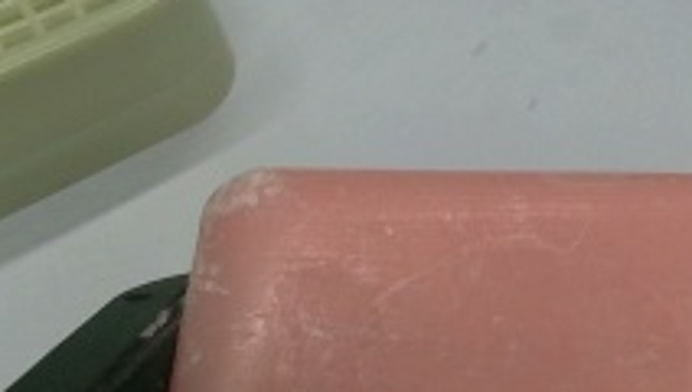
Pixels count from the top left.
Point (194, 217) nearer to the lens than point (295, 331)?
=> No.
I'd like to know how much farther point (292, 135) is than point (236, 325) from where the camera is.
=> 9.7 centimeters.
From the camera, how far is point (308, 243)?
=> 8.0 centimeters.
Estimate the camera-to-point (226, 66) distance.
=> 18.0 centimeters.
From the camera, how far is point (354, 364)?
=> 7.2 centimeters.
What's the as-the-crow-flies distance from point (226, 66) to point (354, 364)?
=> 12.2 centimeters.
